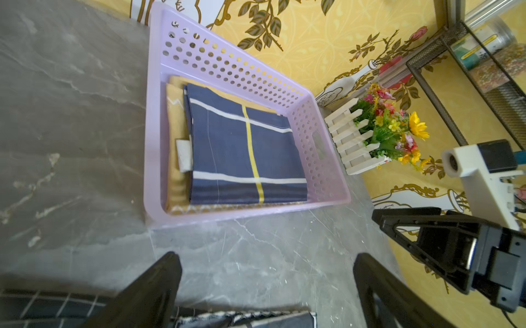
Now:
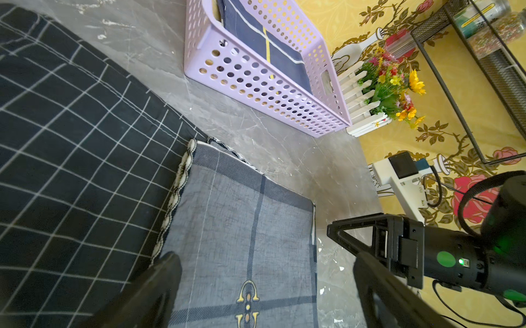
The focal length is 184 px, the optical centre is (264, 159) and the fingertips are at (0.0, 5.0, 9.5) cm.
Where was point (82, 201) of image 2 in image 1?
out of view
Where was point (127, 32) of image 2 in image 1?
[71, 210]
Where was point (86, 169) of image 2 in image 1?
out of view
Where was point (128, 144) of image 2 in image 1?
out of view
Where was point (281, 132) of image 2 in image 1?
[271, 227]
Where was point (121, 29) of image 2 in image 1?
[62, 211]
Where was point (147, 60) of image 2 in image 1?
[97, 236]
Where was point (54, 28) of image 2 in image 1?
out of view
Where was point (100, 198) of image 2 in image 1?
out of view
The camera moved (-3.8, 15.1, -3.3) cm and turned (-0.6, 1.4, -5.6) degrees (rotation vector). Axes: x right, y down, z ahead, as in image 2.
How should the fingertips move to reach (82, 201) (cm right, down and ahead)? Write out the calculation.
In image 1: out of view, so can't triangulate
Estimated depth ≈ 12.2 cm
Right of the camera ≈ -12.1 cm
Down from the camera ≈ 2.6 cm
Offset = (right, down, depth) - fingertips = (-12.1, 2.6, 12.2) - (0.0, 5.0, 9.5) = (-12.1, -2.4, 2.7) cm
Would the fingertips close on that exact spot? no
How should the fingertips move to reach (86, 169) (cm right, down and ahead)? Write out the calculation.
In image 1: out of view, so can't triangulate
Estimated depth ≈ 12.6 cm
Right of the camera = (x - centre x) × depth / focal length = (86 - 264) × 12.6 / 184 = -12.2 cm
Down from the camera = (y - centre y) × depth / focal length = (169 - 159) × 12.6 / 184 = 0.7 cm
Offset = (right, down, depth) - fingertips = (-12.2, 0.7, 12.6) - (0.0, 5.0, 9.5) = (-12.2, -4.3, 3.1) cm
Would the fingertips close on that exact spot? no
